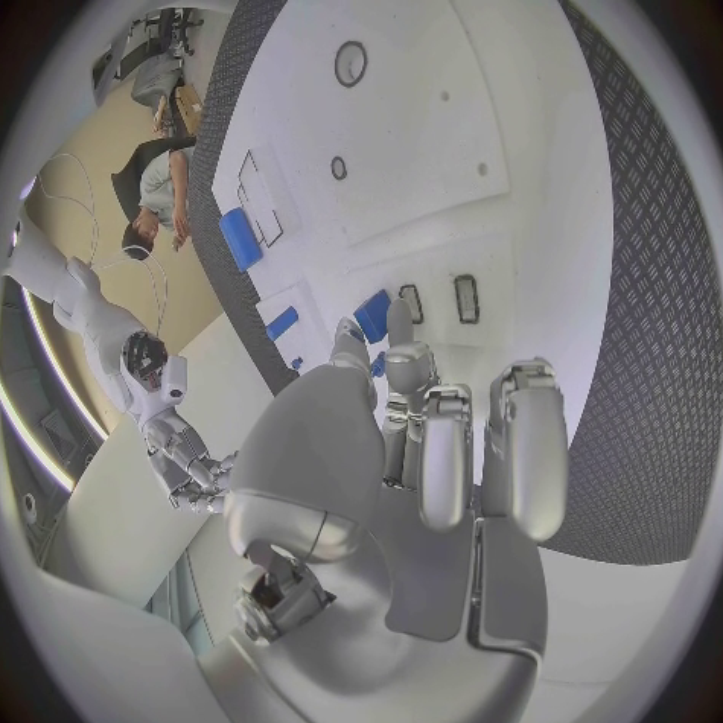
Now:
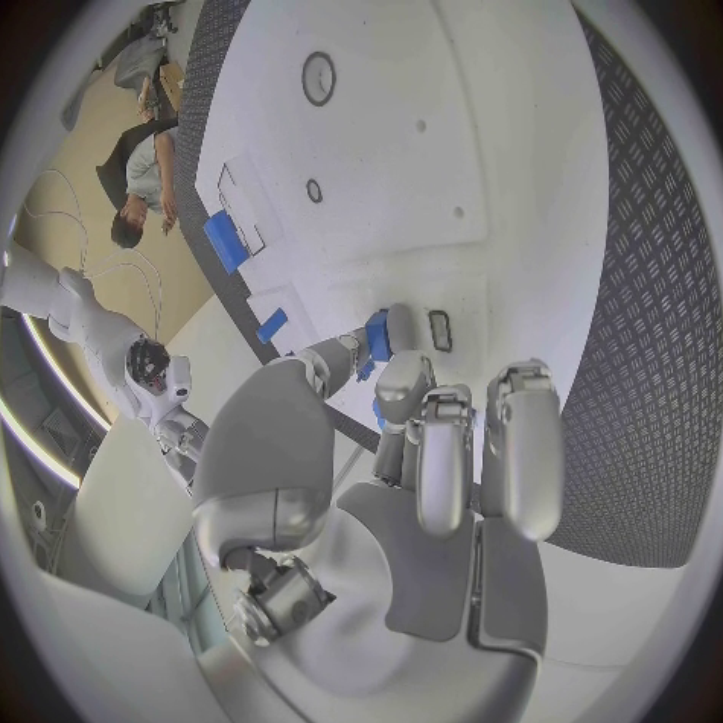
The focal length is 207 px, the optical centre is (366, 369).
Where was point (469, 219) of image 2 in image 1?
[492, 175]
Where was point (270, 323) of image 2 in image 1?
[278, 322]
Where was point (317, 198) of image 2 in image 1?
[341, 175]
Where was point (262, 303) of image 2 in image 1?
[272, 305]
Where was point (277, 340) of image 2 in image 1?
[284, 341]
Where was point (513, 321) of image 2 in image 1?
[539, 280]
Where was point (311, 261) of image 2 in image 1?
[329, 247]
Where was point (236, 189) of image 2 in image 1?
[258, 176]
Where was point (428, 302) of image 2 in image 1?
[454, 267]
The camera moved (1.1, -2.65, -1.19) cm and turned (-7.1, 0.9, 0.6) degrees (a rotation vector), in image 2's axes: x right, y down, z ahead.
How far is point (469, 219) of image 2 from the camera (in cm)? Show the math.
In image 1: (492, 175)
Lens distortion: too large to triangulate
Depth by eye ~ 6.8 cm
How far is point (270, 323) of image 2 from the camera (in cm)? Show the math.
In image 1: (278, 322)
Lens distortion: too large to triangulate
Depth by eye ~ 21.1 cm
